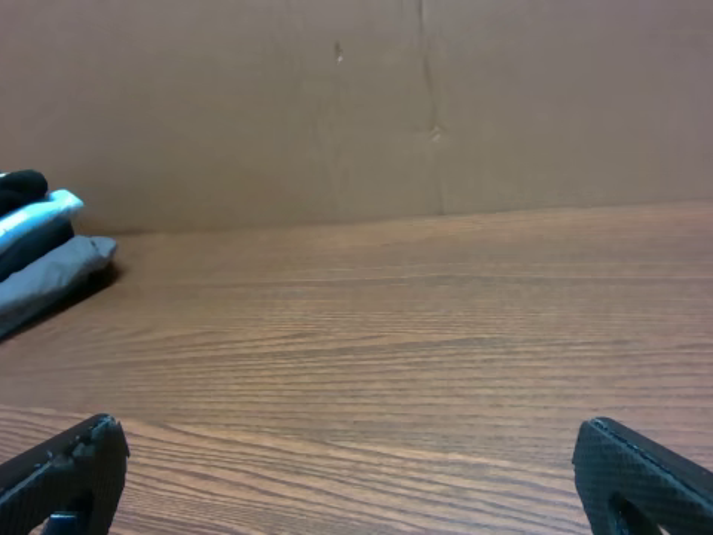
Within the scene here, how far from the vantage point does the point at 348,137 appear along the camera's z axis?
2.000ft

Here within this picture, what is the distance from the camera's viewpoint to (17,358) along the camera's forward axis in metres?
0.511

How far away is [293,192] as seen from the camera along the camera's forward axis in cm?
67.1

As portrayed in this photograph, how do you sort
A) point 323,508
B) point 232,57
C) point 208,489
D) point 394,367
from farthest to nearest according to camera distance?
point 232,57, point 394,367, point 208,489, point 323,508

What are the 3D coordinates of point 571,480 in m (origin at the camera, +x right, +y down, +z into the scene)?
(0.123, 0.122, 0.277)

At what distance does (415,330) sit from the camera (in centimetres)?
42.7

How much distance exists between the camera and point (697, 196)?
0.539 metres

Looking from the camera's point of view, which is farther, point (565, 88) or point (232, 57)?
point (232, 57)

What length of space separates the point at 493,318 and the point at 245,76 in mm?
425

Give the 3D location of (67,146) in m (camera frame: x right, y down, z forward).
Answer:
(-0.447, -0.187, 0.732)

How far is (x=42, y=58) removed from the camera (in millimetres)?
662

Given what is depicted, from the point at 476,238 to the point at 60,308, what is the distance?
521 mm

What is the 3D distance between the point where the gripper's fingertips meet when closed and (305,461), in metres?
0.250

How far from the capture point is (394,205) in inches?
25.32

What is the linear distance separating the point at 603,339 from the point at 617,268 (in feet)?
0.368

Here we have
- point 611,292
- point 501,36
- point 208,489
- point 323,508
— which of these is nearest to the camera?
point 323,508

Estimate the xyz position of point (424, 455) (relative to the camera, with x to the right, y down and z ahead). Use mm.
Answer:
(43, 121, 310)

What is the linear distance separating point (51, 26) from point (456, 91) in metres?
0.545

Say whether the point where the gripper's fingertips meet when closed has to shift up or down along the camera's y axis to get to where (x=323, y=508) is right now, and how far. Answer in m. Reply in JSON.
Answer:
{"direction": "down", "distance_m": 0.111}

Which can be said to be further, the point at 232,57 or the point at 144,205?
the point at 144,205

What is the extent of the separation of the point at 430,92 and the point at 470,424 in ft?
1.268

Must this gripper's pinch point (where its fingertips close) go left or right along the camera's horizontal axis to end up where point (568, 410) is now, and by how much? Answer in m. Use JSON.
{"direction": "right", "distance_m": 0.142}

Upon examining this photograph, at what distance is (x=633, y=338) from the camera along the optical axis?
368mm

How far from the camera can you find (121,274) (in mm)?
659

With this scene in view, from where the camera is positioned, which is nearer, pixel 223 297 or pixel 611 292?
pixel 611 292

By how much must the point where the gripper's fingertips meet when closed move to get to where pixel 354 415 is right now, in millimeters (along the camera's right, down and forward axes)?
(0, 73, 257)

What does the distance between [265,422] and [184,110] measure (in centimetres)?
46.6
